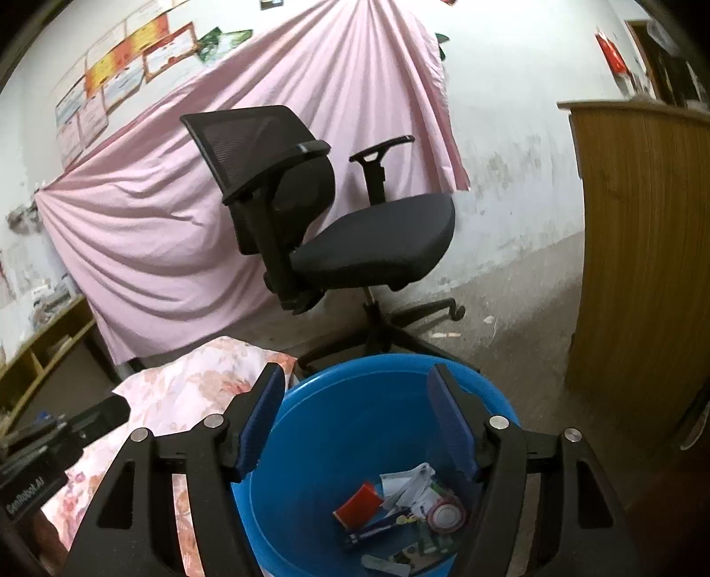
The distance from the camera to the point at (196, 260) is 93.7 cm.
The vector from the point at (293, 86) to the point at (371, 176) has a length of 47.6 cm.
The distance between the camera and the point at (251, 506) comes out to 18.1 cm.
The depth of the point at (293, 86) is 77.1 cm.
